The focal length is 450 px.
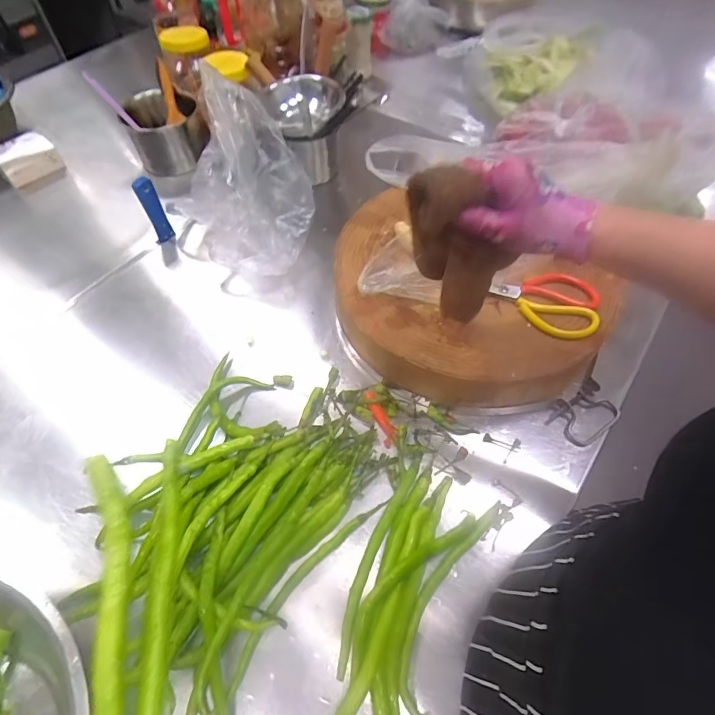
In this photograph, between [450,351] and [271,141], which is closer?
[450,351]

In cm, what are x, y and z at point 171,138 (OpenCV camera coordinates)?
(-36.9, -43.6, 88.5)

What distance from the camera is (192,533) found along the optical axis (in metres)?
0.458

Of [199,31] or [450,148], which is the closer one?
[450,148]

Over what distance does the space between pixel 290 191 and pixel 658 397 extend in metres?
0.686

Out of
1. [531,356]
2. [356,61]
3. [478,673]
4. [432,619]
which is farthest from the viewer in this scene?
[356,61]

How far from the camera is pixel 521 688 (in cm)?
31.7

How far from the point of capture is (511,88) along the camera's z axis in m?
1.121

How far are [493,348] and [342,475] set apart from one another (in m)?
0.256

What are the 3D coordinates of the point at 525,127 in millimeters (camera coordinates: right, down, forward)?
(301, -412, 797)

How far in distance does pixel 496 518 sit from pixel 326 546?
214 mm

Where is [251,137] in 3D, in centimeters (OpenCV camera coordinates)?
(-17.4, -36.4, 73.5)

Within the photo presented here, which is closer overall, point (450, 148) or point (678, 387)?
point (678, 387)

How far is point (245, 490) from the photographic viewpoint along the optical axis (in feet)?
1.718

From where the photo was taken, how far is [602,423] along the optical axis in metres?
0.627

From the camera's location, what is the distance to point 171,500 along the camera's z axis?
0.901 feet

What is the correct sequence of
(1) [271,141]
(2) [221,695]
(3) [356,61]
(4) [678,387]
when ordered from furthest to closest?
(3) [356,61] > (1) [271,141] > (4) [678,387] > (2) [221,695]

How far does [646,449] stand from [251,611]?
0.653m

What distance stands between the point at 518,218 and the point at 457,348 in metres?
0.237

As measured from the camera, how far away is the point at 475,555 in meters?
0.528

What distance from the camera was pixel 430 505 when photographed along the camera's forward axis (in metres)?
0.538

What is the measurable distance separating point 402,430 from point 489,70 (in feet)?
3.138

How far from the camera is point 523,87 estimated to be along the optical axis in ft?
3.709
